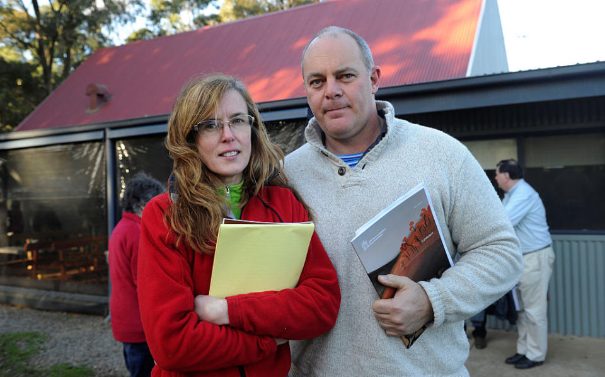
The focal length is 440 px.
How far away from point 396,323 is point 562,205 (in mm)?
5123

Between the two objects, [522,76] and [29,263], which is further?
[29,263]

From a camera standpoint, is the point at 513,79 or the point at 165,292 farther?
the point at 513,79

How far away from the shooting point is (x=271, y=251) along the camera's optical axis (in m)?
1.39

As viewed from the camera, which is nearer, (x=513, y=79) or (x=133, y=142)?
(x=513, y=79)

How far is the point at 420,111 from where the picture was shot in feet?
16.3

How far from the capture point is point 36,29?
1620cm

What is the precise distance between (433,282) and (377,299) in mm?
205

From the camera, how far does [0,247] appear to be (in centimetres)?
861

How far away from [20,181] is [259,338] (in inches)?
342

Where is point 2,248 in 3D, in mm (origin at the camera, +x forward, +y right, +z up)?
(8578, -5808, -1154)

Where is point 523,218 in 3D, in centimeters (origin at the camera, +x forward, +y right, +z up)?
(475, 237, -32)

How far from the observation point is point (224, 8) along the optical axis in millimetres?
26062

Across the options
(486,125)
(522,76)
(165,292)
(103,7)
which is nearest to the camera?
(165,292)

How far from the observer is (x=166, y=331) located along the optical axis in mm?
1262

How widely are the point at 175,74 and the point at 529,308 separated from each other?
8634 millimetres

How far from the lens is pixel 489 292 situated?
61.0 inches

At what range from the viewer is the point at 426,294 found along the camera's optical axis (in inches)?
59.0

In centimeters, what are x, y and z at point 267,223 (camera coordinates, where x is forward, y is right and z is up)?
(135, -11, -11)

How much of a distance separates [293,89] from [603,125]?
466cm

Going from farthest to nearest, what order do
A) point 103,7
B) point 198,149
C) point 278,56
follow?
point 103,7 → point 278,56 → point 198,149

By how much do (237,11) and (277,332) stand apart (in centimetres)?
2620

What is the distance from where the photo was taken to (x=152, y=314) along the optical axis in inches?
50.8
